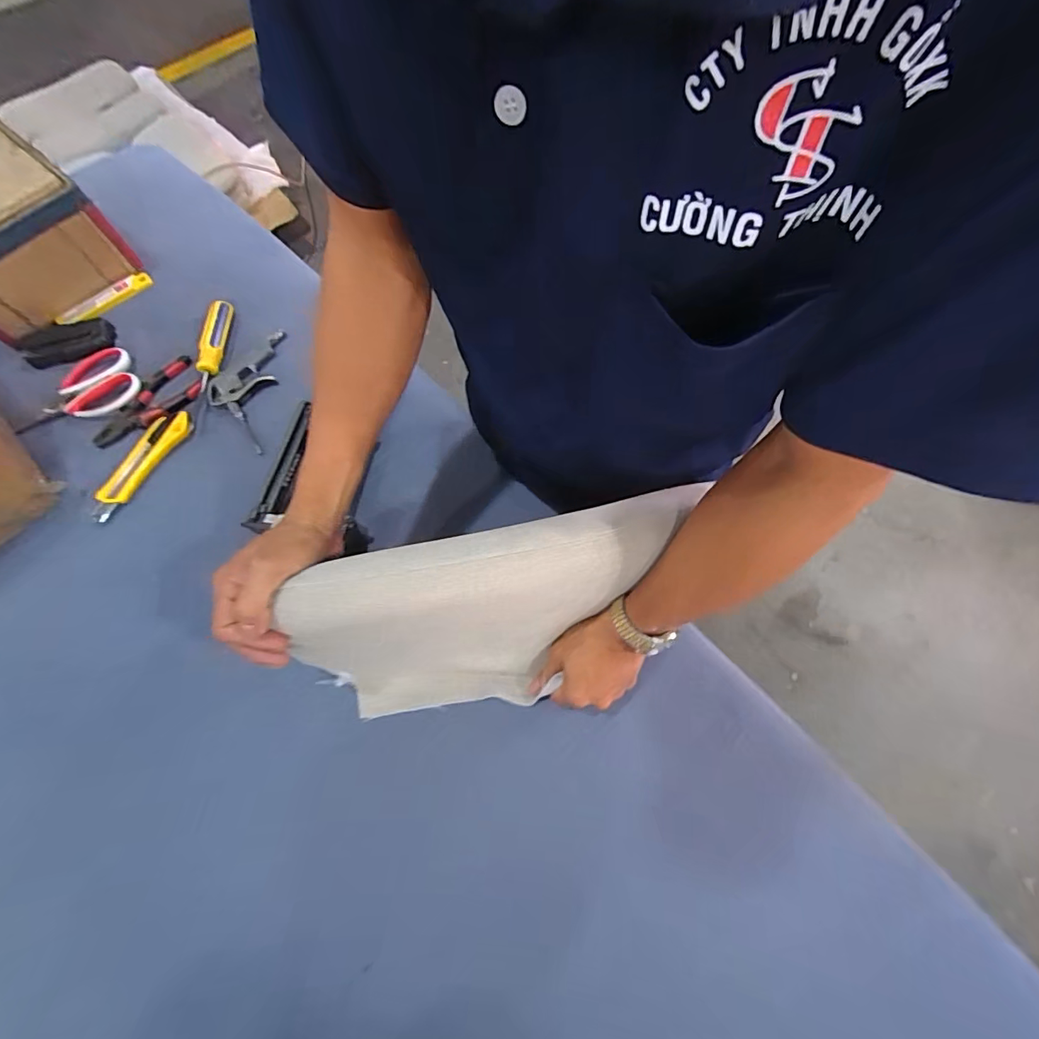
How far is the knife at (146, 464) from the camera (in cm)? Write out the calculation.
Opposite edges: (189, 411), (93, 515)
True size parallel to the image plane ~ 17.6 cm
Size in the image = sqrt((189 - 93)**2 + (515 - 411)**2) = 142 px
Focal length ~ 470 px
Distance = focal length * true size / size in the image = 470 * 17.6 / 142 = 58.3 cm
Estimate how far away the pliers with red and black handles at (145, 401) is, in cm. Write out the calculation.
Opposite edges: (189, 356), (104, 448)
True size parallel to the image plane ~ 16.3 cm
Size in the image = sqrt((189 - 104)**2 + (448 - 356)**2) = 125 px
Distance = focal length * true size / size in the image = 470 * 16.3 / 125 = 61.3 cm
